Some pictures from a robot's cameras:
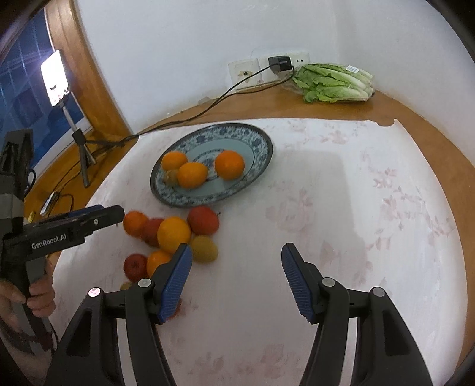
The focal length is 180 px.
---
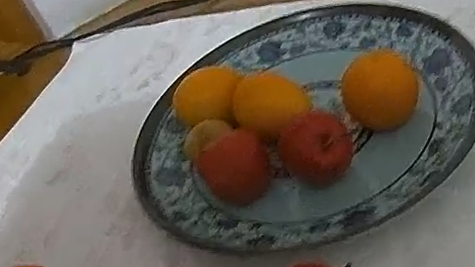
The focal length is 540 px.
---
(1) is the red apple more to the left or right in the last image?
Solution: right
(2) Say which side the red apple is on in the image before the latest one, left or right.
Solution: left
